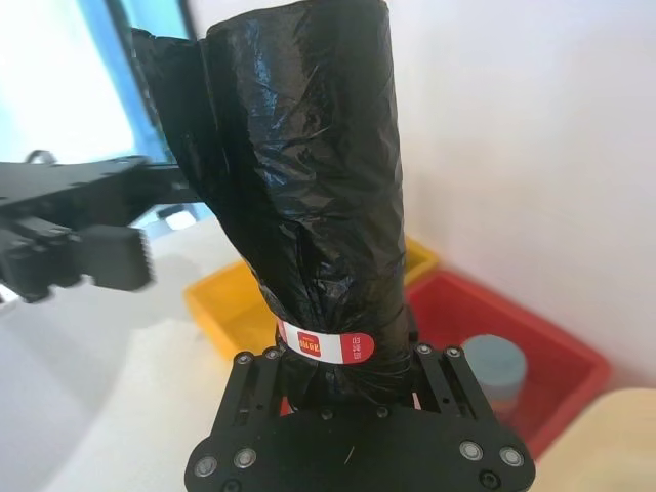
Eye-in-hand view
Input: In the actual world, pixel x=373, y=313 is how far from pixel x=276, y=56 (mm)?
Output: ~72 millimeters
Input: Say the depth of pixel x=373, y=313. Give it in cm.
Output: ~11.6 centimeters
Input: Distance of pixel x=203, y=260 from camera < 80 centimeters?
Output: yes
